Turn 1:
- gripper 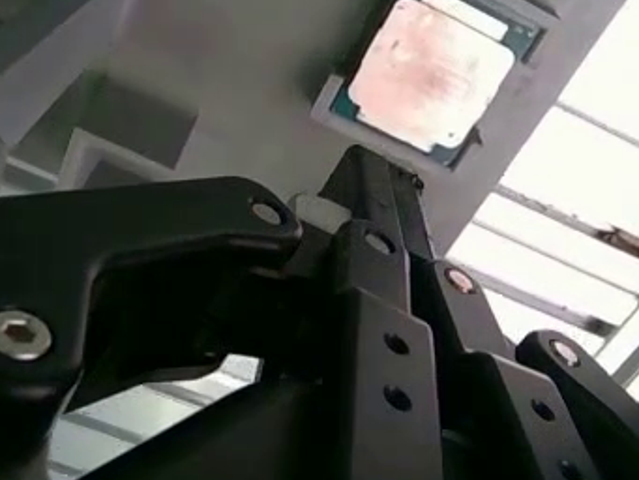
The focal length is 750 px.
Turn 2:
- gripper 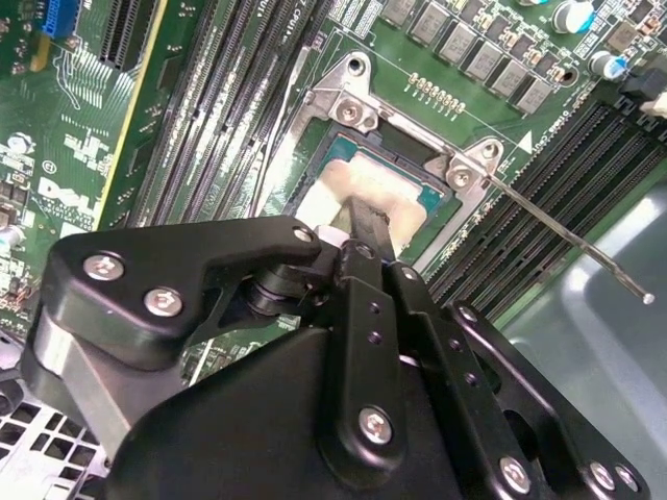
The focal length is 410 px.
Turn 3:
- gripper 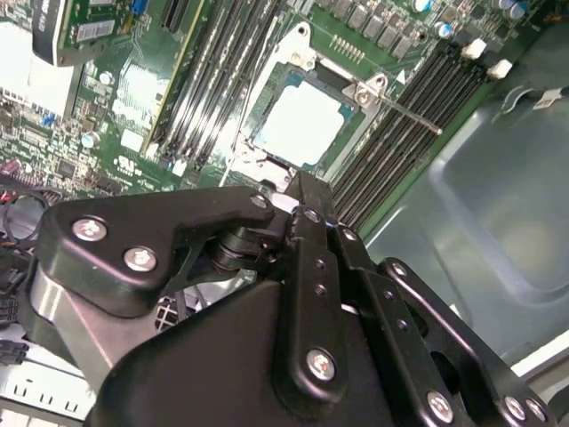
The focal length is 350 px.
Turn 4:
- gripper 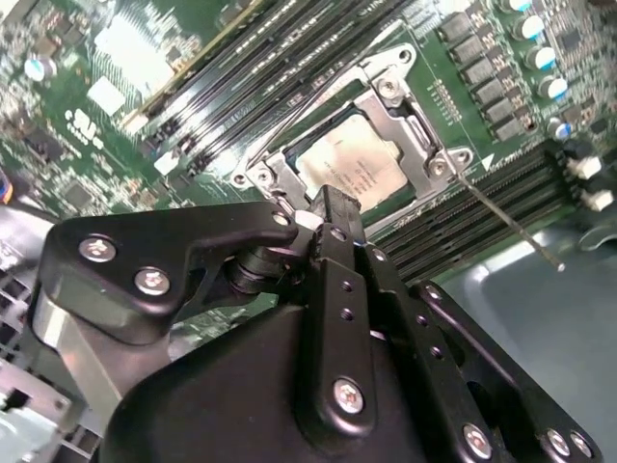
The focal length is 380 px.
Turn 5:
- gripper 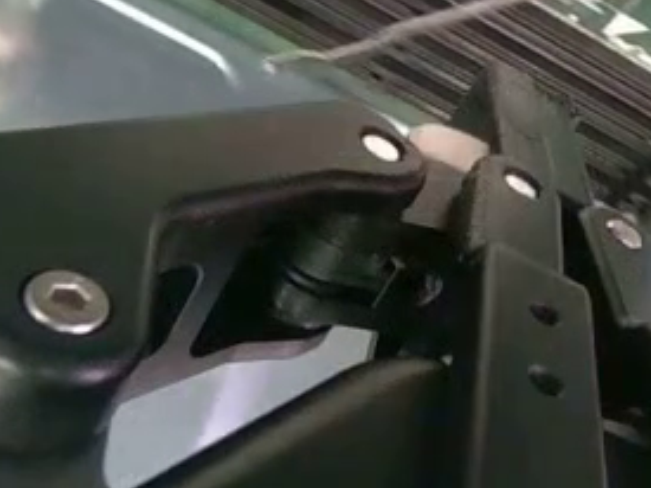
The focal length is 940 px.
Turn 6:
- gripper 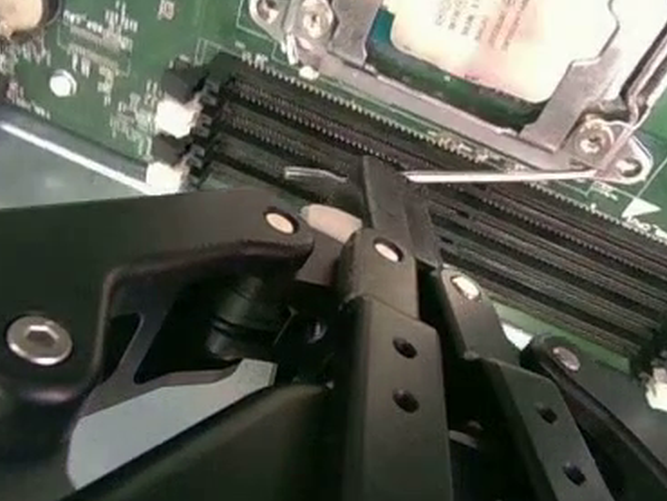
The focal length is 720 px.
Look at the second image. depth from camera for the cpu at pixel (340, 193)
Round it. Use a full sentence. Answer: The distance from the camera to the cpu at pixel (340, 193) comes out to 6 in.
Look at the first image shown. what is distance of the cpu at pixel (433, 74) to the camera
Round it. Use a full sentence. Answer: Judging by eye, the cpu at pixel (433, 74) is 9 in from the camera.
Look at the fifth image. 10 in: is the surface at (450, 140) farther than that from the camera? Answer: no
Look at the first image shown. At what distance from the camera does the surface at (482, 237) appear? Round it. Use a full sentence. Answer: In camera coordinates, the surface at (482, 237) has a depth of 12 in.
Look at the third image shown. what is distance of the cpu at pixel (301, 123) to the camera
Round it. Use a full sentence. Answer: Relative to the camera, the cpu at pixel (301, 123) sits at a depth of 9 in.
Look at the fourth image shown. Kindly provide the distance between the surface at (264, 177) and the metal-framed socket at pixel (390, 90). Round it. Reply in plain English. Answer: Straight-line distance, the surface at (264, 177) to the metal-framed socket at pixel (390, 90): 3 in.
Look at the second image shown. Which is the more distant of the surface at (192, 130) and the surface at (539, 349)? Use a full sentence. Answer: Of the surface at (192, 130) and the surface at (539, 349), the camera is farther from the surface at (539, 349).
